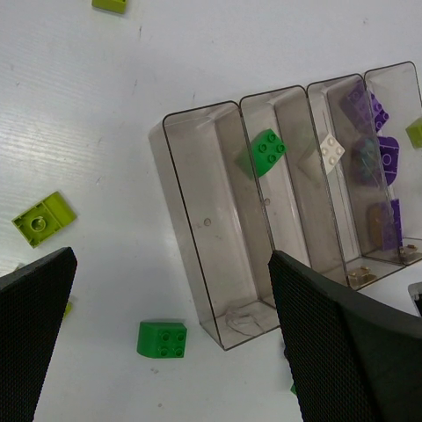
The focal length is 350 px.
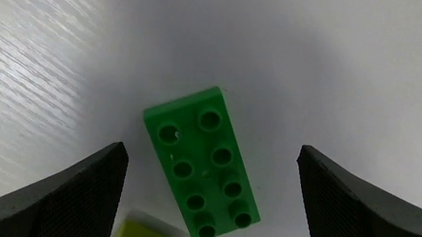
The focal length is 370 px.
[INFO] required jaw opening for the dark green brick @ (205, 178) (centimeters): 3
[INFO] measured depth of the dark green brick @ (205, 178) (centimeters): 15
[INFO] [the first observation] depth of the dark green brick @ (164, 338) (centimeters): 35
